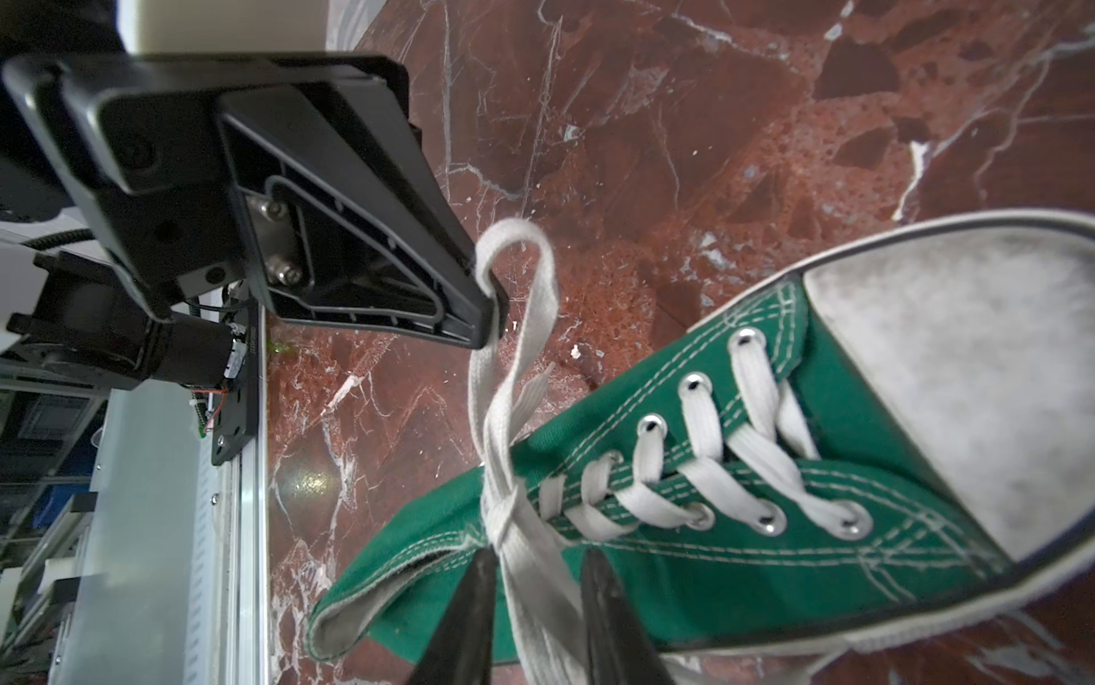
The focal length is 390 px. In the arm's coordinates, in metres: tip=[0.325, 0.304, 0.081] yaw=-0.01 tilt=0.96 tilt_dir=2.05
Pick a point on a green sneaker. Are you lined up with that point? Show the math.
Green sneaker: pixel (827, 481)
Spot straight below the gripper: (553, 560)
Offset right in the image: about 0.065 m
Offset up in the image: about 0.018 m
Image right, in the arm's axes = (cos(yaw), sin(yaw)) = (cos(-0.01), sin(-0.01)) = (1.000, -0.010)
Image up, in the arm's axes = (-sin(yaw), cos(yaw)) = (0.010, 1.000)
Move = offset right * image right + offset up * image up = 0.065 * (1.000, -0.010) + 0.018 * (0.010, 1.000) = (0.065, 0.017) m
New position = tip + move = (0.325, 0.304) + (0.065, 0.017) = (0.390, 0.321) m
Length of the move = sqrt(0.065^2 + 0.017^2) = 0.067 m
Lined up (within 0.02 m)? 0.067 >= 0.02, so no
